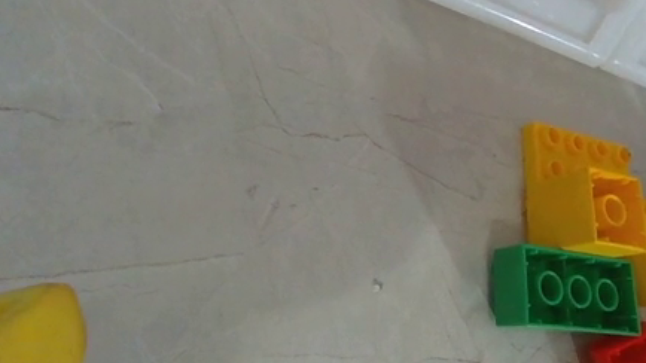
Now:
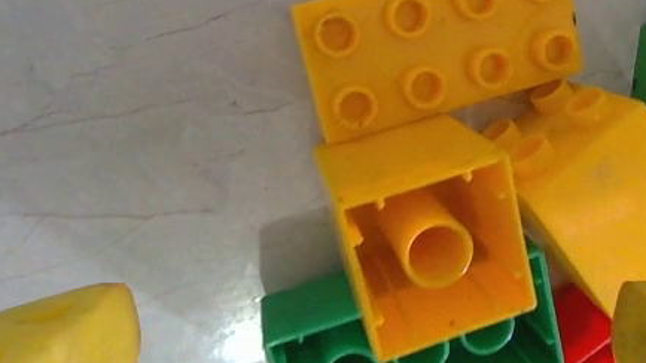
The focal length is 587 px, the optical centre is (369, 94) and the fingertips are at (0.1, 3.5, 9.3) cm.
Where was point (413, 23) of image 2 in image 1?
[579, 146]
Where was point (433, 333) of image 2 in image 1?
[614, 243]
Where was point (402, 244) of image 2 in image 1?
[603, 198]
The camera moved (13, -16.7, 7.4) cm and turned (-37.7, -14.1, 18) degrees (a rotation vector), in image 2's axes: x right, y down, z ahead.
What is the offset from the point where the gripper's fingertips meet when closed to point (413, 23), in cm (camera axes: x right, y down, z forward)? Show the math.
In image 1: (579, 146)
Lens distortion: small
With the camera's turn undone = (579, 146) rotated by (37.7, 14.1, -18) degrees = (777, -442)
Disparity in y = -442 - 23 = -465 px
Pixels from centre = -442 - 94 = -536 px
Depth = (focal length * move down - pixels from centre * move ahead) / disparity = (587 * (-16.7) - (-536) * 7.4) / (-465) = (-9802.9 - (-3966.4)) / (-465) = -5836.5 / (-465) = 12.6 cm
Right of the camera = (x - centre x) * depth / focal length = (413 - 369) * 12.6 / 587 = 0.9 cm
Down from the camera = (y - centre y) * depth / focal length = (23 - 94) * 12.6 / 587 = -1.5 cm
Offset = (right, down, depth) - fingertips = (0.9, -1.5, 12.6) - (0.1, 3.5, 9.3) = (0.8, -5.0, 3.3) cm
Between the fingers? no
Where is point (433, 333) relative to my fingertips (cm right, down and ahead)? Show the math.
In image 1: (614, 243)
Lens distortion: small
With the camera's turn undone = (614, 243) rotated by (37.7, 14.1, -18) degrees = (826, -307)
Disparity in y = -307 - 333 = -640 px
Pixels from centre = -307 - 94 = -401 px
Depth = (focal length * move down - pixels from centre * move ahead) / disparity = (587 * (-16.7) - (-401) * 7.4) / (-640) = (-9802.9 - (-2967.4)) / (-640) = -6835.5 / (-640) = 10.7 cm
Right of the camera = (x - centre x) * depth / focal length = (433 - 369) * 10.7 / 587 = 1.2 cm
Down from the camera = (y - centre y) * depth / focal length = (333 - 94) * 10.7 / 587 = 4.4 cm
Offset = (right, down, depth) - fingertips = (1.2, 4.4, 10.7) - (0.1, 3.5, 9.3) = (1.1, 0.9, 1.4) cm
Between the fingers? maybe
